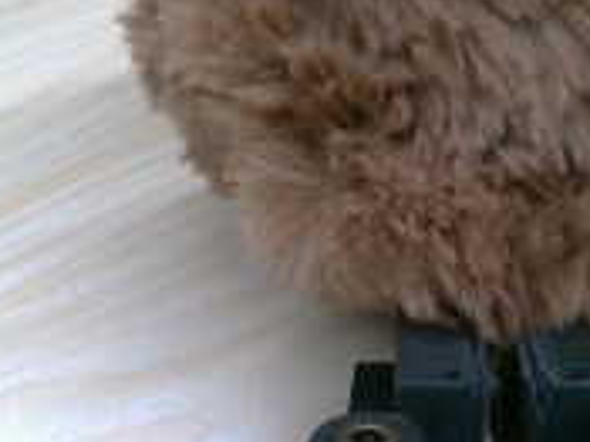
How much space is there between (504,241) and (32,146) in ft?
0.490

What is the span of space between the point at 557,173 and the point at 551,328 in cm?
2.0

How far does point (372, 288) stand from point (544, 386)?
0.027 m

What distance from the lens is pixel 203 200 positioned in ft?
0.594

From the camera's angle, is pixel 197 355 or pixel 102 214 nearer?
pixel 197 355

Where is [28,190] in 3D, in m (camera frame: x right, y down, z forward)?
(-0.063, -0.007, 0.191)

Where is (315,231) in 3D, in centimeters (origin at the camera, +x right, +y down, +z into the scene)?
(0.3, 0.1, 9.3)

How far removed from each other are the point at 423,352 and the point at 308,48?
38mm

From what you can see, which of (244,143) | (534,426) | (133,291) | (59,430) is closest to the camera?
(534,426)

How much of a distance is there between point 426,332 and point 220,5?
4.6 centimetres

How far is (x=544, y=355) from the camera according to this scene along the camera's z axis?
79 millimetres

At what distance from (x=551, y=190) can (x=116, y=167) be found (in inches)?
5.16

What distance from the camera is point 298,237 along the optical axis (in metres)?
0.094

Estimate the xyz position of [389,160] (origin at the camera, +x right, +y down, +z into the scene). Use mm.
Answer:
(12, -7, 88)

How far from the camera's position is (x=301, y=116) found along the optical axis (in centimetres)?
9.1

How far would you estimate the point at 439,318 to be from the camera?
0.090 metres

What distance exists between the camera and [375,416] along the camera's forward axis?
0.242 ft

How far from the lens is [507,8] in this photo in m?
0.082

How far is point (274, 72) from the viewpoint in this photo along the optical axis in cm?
9.0

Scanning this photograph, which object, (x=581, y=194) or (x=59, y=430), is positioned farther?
(x=59, y=430)

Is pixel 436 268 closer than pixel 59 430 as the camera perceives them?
Yes

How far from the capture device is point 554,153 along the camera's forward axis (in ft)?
0.279

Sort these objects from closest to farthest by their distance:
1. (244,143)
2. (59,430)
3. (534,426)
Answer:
(534,426) → (244,143) → (59,430)
